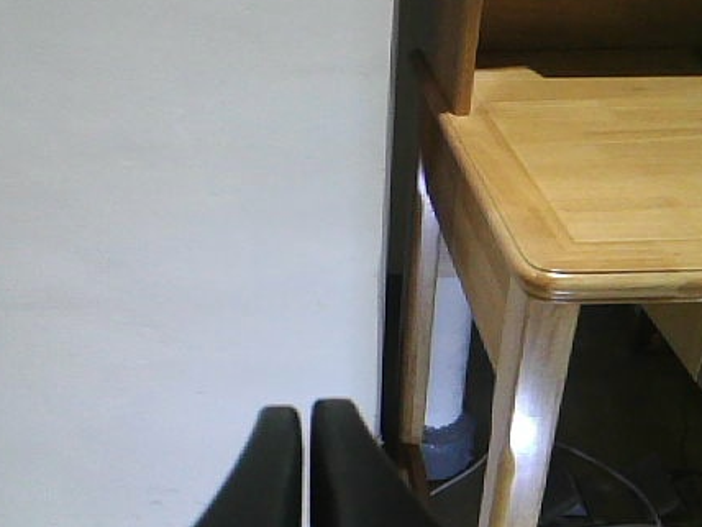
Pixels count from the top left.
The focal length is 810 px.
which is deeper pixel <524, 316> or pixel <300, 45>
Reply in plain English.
My answer is pixel <300, 45>.
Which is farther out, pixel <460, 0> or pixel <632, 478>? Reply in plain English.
Pixel <632, 478> is deeper.
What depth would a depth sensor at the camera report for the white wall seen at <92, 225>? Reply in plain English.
Its depth is about 83.0 cm.
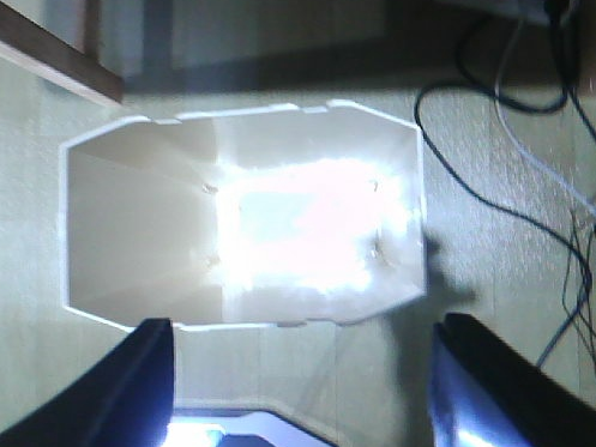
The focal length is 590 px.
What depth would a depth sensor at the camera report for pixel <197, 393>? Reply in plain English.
Its depth is about 97.1 cm.
